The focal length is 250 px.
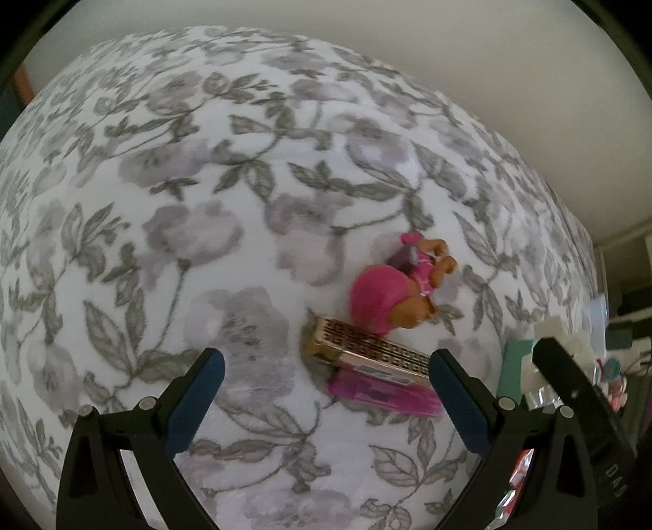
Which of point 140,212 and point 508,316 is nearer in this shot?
point 140,212

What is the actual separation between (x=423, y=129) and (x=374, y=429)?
274 mm

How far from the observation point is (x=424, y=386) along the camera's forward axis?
0.468ft

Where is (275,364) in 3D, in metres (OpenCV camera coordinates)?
(-0.028, 0.048, 0.136)

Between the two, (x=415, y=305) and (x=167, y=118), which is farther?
(x=167, y=118)

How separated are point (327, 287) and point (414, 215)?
0.09m

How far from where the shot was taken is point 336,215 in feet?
0.55

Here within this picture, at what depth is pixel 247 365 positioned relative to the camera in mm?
132

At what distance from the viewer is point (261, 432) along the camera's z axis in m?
0.12

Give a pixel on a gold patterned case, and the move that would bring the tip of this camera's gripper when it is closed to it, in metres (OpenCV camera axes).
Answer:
[366,347], offset (0.023, 0.002, 0.003)

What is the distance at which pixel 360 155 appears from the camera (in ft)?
0.59

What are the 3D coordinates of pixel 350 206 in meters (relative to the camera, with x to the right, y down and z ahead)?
(0.018, -0.052, 0.170)

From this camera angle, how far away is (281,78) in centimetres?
19.2

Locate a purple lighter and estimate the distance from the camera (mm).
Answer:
(383, 394), 137 mm

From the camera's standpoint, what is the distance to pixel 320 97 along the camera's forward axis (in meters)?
0.19

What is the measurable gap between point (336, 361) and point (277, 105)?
20.8cm

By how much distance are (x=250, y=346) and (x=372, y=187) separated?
140 millimetres

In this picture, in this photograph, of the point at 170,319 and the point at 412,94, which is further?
the point at 412,94

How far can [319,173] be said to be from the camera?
0.559 ft
